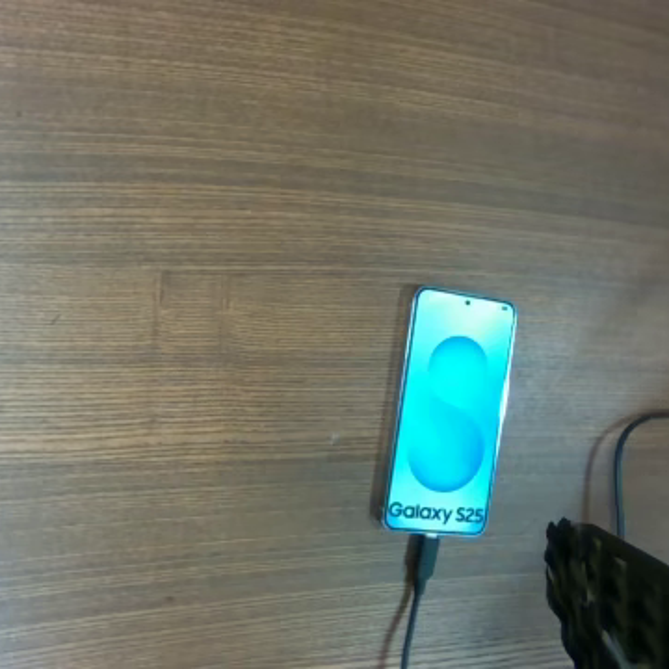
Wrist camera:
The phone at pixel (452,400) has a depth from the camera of 36.4 centimeters.
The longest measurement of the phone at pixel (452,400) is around 14.3 centimeters.
